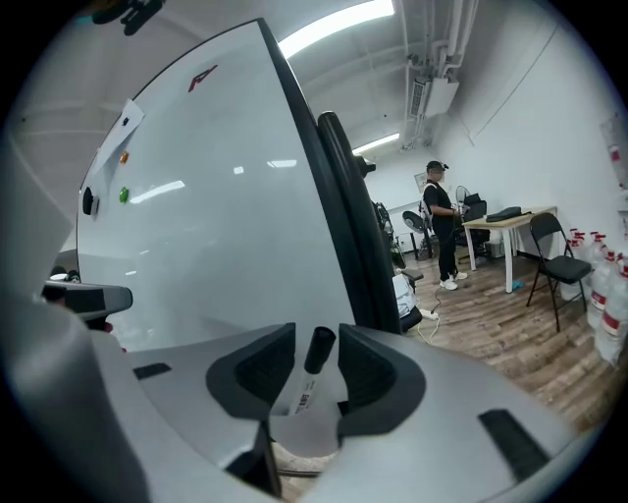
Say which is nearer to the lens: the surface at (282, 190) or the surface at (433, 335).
The surface at (282, 190)
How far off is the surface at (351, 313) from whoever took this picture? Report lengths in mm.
133 mm
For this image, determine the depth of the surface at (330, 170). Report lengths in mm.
123 mm
